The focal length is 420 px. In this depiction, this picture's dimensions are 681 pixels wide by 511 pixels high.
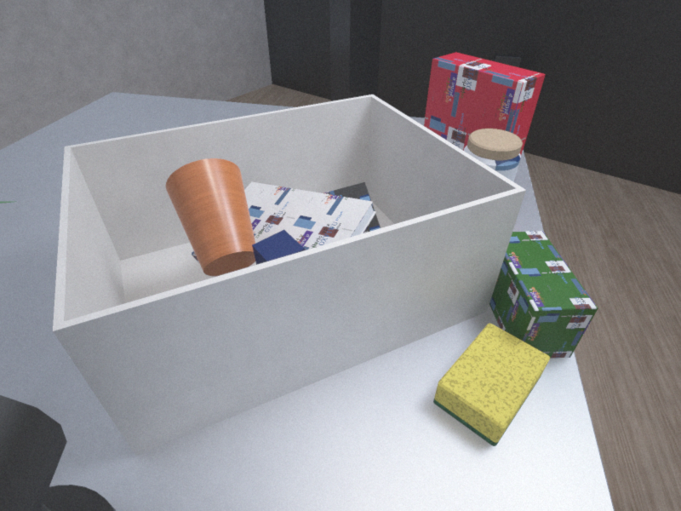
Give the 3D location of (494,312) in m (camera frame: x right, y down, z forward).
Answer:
(0.185, 0.068, 0.502)

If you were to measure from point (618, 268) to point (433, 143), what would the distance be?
1.706m

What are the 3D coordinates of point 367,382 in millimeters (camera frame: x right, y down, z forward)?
(28, 131, 431)

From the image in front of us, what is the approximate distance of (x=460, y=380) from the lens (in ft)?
1.289

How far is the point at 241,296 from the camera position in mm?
318

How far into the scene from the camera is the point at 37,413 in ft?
0.795

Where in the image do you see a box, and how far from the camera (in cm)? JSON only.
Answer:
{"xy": [540, 296], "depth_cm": 41.6}

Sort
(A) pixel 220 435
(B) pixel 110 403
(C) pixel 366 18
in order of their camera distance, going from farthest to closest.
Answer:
(C) pixel 366 18
(A) pixel 220 435
(B) pixel 110 403

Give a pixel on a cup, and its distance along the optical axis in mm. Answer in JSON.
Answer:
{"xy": [214, 214], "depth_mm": 396}

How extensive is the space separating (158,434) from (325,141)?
428 mm

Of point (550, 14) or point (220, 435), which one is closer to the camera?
point (220, 435)

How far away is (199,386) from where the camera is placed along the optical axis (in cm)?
35.6

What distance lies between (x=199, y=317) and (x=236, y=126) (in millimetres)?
314

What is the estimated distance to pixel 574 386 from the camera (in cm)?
42.8

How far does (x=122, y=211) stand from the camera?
53.9 cm

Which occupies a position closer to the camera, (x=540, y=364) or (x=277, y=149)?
(x=540, y=364)

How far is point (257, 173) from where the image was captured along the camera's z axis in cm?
59.2

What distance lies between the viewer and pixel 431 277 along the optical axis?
41.3 cm

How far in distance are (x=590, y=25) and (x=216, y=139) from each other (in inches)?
93.92

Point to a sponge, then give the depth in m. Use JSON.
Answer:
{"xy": [490, 382], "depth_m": 0.391}
